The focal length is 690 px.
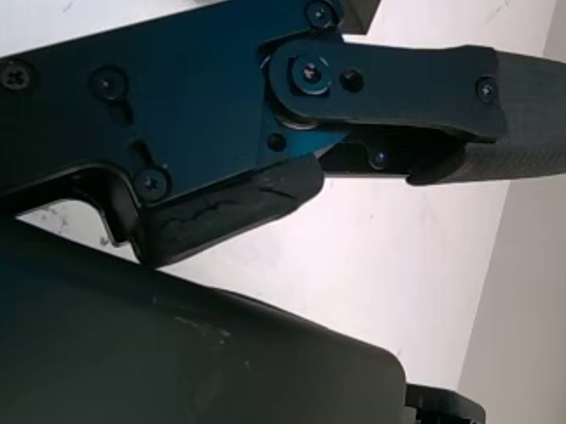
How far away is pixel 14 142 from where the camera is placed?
0.077 m

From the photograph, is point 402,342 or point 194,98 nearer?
point 194,98

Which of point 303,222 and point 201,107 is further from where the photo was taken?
point 303,222

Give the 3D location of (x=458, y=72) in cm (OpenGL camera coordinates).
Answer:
(2.5, 2.0, -9.5)

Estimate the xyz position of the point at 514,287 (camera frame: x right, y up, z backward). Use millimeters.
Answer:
(287, -93, -832)

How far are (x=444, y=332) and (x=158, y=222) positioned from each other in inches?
24.30

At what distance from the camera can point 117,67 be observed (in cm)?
8.2

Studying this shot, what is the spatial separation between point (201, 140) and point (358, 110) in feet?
0.068

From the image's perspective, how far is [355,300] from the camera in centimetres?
46.8

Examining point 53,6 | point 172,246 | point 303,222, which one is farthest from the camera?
point 303,222

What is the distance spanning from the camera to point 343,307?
1.483 ft

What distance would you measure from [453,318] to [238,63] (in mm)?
634

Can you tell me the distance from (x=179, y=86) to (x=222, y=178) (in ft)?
0.041

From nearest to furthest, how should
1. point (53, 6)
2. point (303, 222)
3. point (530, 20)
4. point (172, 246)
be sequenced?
point (172, 246), point (53, 6), point (303, 222), point (530, 20)

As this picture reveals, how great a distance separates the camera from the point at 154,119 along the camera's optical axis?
8.3 centimetres

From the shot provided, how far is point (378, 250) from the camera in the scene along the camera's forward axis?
0.490 meters

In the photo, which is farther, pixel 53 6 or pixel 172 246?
pixel 53 6

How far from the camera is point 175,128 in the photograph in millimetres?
83

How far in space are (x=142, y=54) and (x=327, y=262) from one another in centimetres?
34.4

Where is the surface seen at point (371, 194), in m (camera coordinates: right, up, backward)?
(0.060, 0.012, -0.462)

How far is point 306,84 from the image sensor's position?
0.087m

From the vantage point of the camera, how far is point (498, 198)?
0.778 metres

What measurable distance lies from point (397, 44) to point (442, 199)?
189 mm
